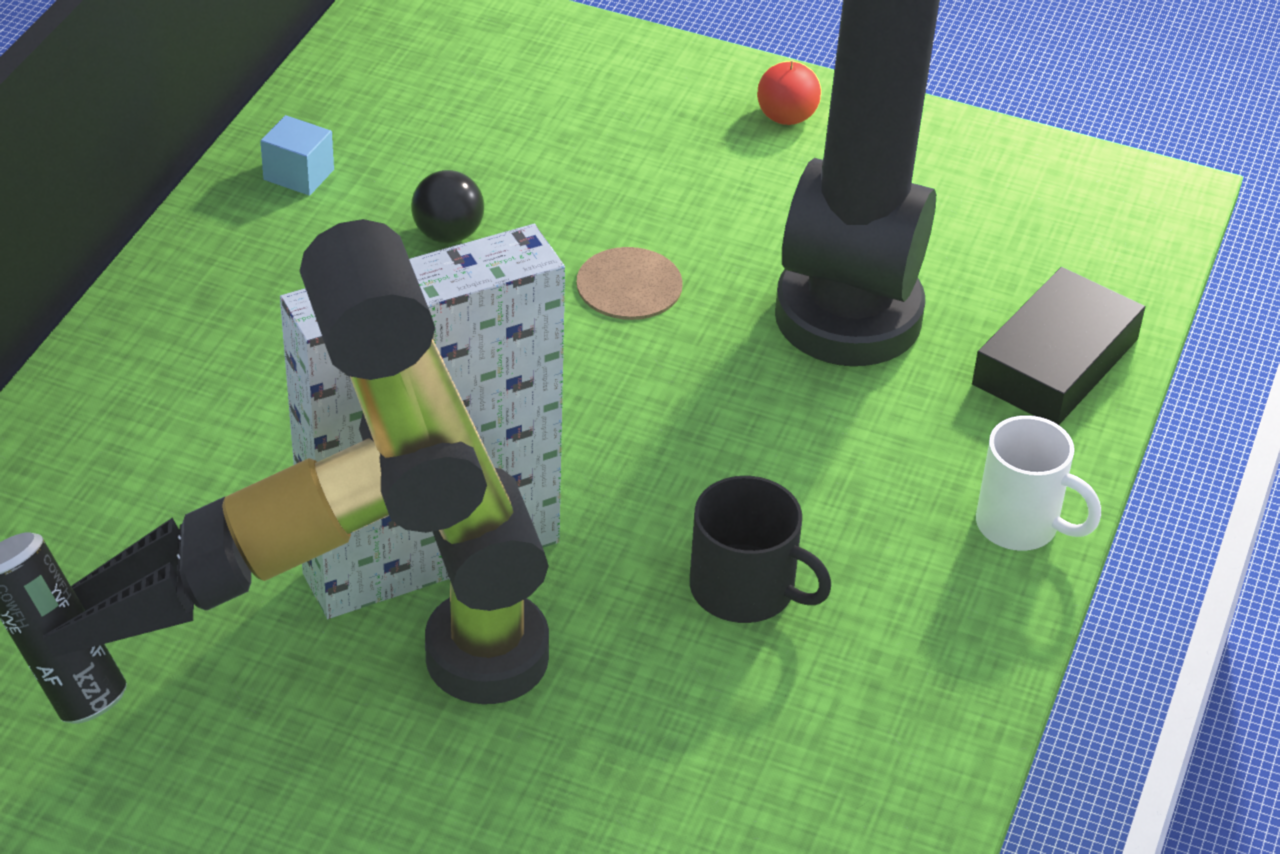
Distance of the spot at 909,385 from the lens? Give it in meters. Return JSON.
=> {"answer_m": 2.22}
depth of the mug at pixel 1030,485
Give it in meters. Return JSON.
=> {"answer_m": 2.03}
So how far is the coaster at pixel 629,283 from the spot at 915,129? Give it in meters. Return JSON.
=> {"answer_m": 0.32}
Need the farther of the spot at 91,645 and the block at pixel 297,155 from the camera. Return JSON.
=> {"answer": "block at pixel 297,155"}
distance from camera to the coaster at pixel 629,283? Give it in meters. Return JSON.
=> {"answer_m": 2.29}
